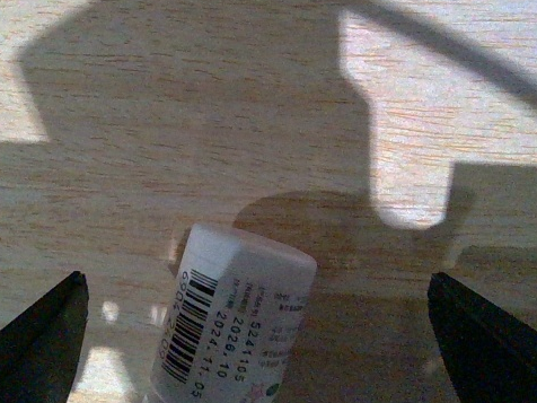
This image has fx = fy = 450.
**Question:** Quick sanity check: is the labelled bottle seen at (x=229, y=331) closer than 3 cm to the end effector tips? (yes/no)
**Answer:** Yes

